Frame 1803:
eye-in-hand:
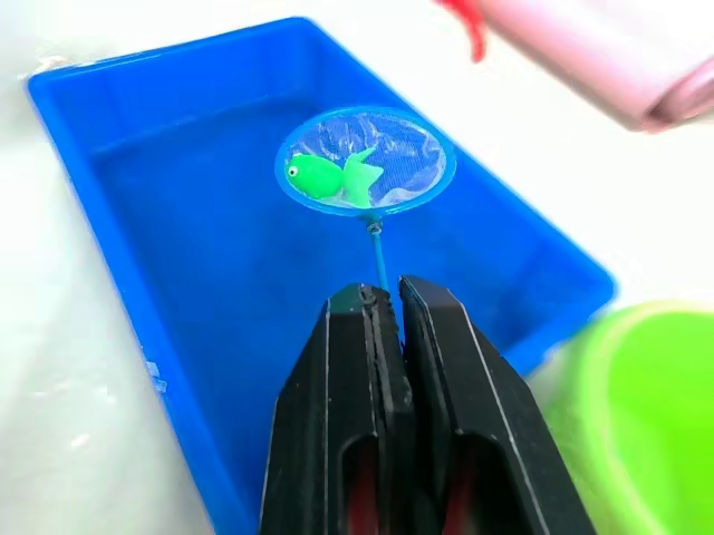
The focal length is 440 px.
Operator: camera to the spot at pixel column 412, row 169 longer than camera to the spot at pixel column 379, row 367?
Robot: Yes
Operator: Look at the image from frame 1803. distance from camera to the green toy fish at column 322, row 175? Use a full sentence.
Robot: The distance from the camera to the green toy fish at column 322, row 175 is 7.4 in.
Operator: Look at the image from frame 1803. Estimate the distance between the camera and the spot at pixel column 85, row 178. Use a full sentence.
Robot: From the look of it, the spot at pixel column 85, row 178 is 8.3 in from the camera.
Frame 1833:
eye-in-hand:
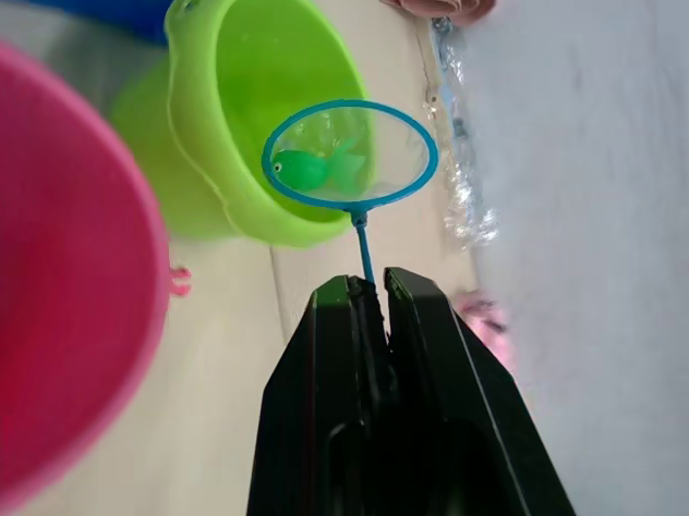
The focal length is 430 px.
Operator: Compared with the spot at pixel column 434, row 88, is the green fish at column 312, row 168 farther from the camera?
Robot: No
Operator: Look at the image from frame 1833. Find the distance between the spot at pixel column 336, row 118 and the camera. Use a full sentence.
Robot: The photo places the spot at pixel column 336, row 118 at a depth of 7.8 in.
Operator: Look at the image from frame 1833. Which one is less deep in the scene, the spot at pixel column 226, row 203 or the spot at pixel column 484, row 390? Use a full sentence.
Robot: Between the spot at pixel column 226, row 203 and the spot at pixel column 484, row 390, the one that comes first in depth is the spot at pixel column 484, row 390.
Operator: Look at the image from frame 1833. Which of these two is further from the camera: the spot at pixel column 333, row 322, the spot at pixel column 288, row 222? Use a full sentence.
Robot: Between the spot at pixel column 333, row 322 and the spot at pixel column 288, row 222, the object deeper in the scene is the spot at pixel column 288, row 222.
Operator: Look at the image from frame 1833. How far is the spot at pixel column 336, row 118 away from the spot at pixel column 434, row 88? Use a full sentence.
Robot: A straight line from the spot at pixel column 336, row 118 to the spot at pixel column 434, row 88 would be 18.5 in long.
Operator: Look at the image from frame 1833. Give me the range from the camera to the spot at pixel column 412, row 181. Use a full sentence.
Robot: The depth of the spot at pixel column 412, row 181 is 7.1 in.
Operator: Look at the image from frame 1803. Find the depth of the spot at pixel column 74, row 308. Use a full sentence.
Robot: The distance from the camera to the spot at pixel column 74, row 308 is 9.2 in.
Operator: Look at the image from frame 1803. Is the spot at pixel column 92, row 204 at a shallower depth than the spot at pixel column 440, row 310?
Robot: No
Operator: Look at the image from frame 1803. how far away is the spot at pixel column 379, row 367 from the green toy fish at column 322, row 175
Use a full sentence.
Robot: Taking depth into account, the green toy fish at column 322, row 175 and the spot at pixel column 379, row 367 are 5.4 in apart.
